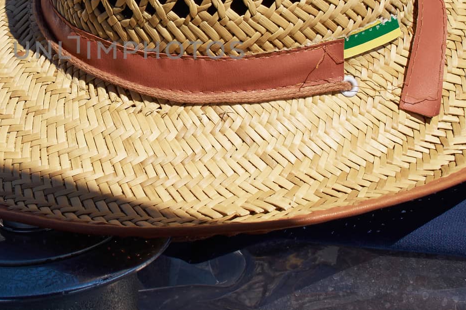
Q: For this image, determine the depth of the green and yellow ribbon tag at (371, 37). Measure in mm. Reply in plain English.
A: 529 millimeters.
Q: Q: distance between the surface at (458, 112) and the green and yellow ribbon tag at (371, 37) (mm)? Reply in plain English.
A: Close to 57 millimeters.
Q: The brown leather hatband at (248, 68) is how far from the camera (mm)? Reply in plain English.
A: Roughly 513 millimeters from the viewpoint.
Q: The surface at (377, 111) closer than 400 millimeters to the lens? True or false?
A: False
Q: Compute the depth of the surface at (13, 222) in camera coordinates. Measure in mm. Reply in plain English.
A: Somewhere near 496 millimeters.
Q: How far from the camera would you say the surface at (458, 112) is (mm)? Reply in plain English.
A: That's 529 millimeters.
Q: Between the brown leather hatband at (248, 68) and the surface at (201, 199), what's the distance (mm)? Reply in plain English.
A: About 68 millimeters, straight-line.
